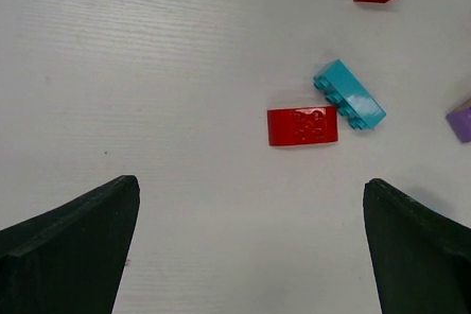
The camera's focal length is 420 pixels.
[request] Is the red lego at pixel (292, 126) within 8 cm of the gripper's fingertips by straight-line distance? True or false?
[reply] False.
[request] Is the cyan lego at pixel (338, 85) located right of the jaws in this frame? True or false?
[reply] True.
